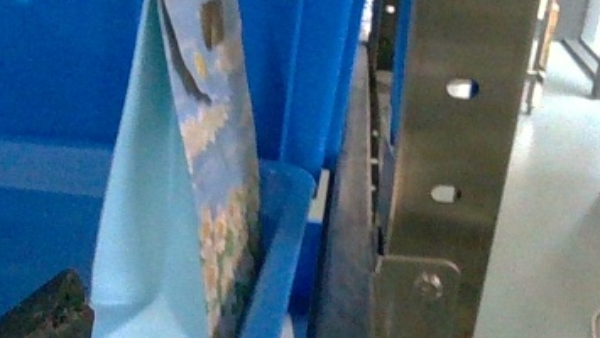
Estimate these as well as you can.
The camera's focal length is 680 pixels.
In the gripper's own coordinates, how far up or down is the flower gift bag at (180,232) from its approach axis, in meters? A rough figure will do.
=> down 0.09
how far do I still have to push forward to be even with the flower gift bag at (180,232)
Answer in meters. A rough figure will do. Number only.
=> 0.13
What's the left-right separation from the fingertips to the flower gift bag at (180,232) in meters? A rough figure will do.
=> left 0.06
